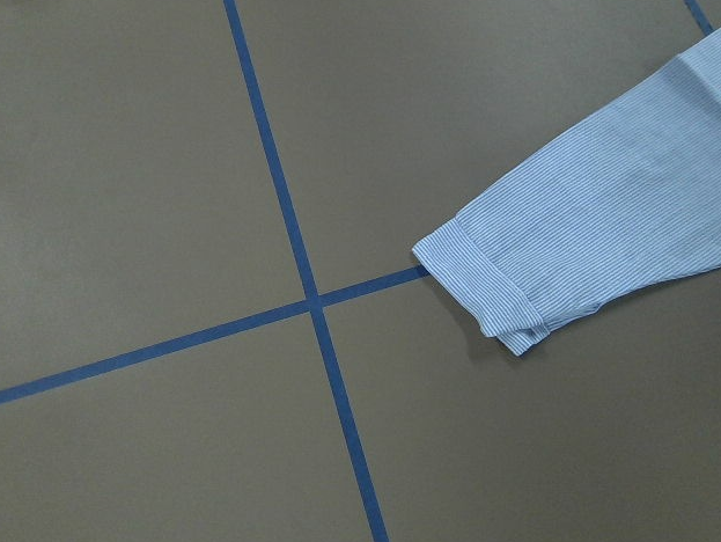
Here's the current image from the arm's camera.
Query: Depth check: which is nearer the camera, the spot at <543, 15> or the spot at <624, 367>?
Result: That's the spot at <624, 367>.
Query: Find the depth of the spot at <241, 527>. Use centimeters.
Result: Somewhere near 36.8cm.
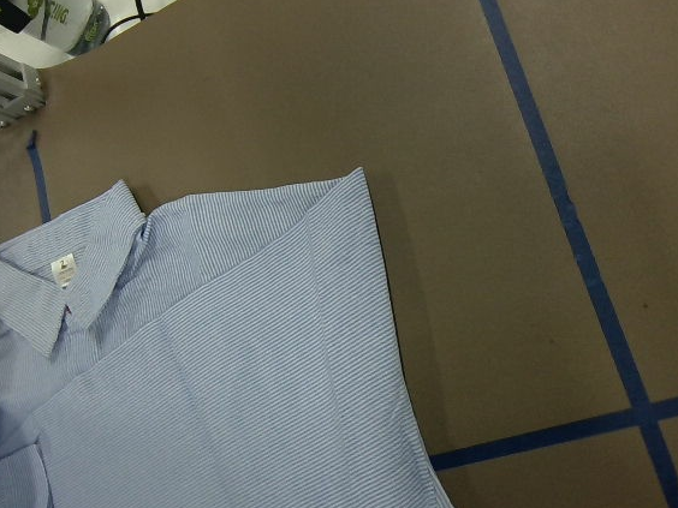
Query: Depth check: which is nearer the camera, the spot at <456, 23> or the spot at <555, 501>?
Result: That's the spot at <555, 501>.
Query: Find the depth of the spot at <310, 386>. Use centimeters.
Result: Somewhere near 37.5cm.
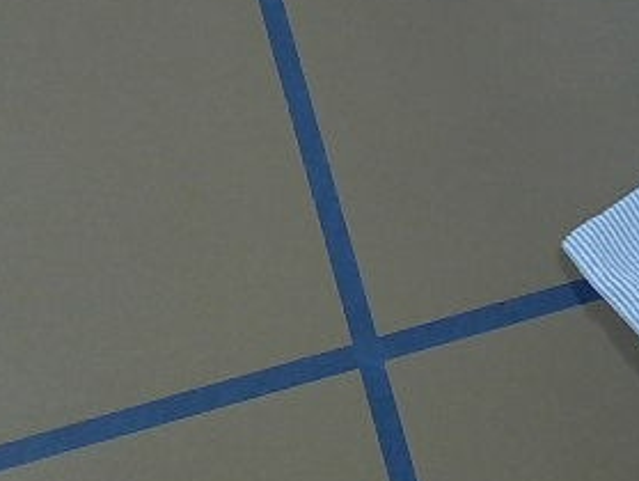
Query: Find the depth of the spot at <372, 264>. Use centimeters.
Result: Somewhere near 41.7cm.
